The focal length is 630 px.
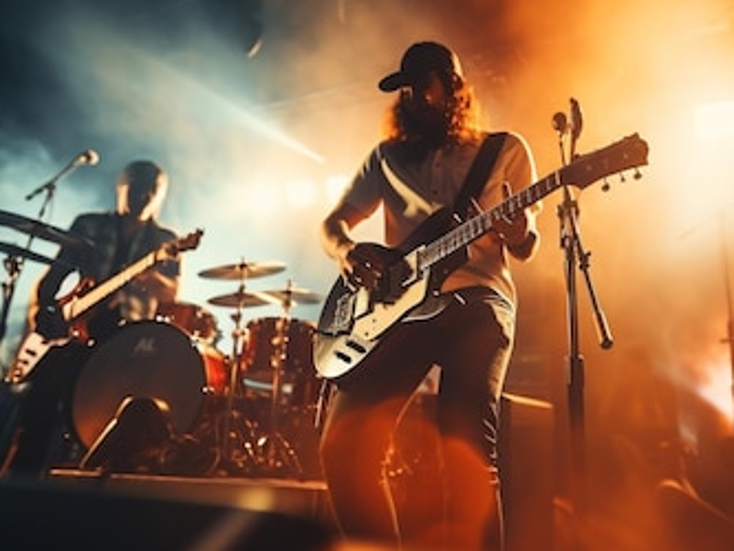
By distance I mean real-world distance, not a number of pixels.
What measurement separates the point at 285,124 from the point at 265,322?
498cm

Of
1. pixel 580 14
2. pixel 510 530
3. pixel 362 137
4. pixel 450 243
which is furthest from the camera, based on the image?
pixel 362 137

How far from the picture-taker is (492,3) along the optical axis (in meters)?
7.40

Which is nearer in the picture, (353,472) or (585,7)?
(353,472)

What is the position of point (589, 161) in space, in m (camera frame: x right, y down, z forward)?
(0.98, -0.50, 2.63)

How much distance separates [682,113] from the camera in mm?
8021

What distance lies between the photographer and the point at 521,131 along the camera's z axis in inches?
339

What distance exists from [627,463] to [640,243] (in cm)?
398

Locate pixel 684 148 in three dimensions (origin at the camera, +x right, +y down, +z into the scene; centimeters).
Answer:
(445, -178, 821)

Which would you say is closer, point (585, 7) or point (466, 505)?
point (466, 505)

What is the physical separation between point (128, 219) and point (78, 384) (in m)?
1.47

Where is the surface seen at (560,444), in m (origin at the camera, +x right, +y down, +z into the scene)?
(1.52, 1.32, 4.74)

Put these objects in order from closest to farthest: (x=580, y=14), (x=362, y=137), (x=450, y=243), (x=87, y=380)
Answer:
1. (x=450, y=243)
2. (x=87, y=380)
3. (x=580, y=14)
4. (x=362, y=137)

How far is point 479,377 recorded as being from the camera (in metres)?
2.23

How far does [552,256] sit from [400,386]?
21.0 ft

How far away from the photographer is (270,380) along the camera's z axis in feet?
21.9

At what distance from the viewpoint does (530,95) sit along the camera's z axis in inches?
327

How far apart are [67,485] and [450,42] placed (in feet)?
27.7

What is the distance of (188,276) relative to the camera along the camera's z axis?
36.6ft

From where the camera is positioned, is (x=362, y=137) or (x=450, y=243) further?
(x=362, y=137)

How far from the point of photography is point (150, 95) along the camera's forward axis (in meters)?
10.0

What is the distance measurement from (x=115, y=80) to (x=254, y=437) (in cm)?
620

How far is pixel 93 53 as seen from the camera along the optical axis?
937 cm
